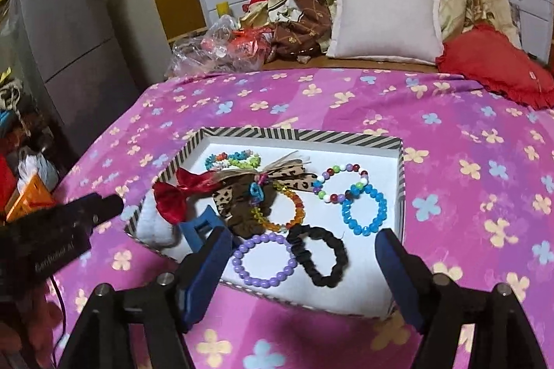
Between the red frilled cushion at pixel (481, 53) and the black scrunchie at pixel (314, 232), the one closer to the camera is the black scrunchie.
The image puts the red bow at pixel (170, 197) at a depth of 27.7 centimeters.
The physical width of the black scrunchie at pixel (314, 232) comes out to 4.5 centimeters.
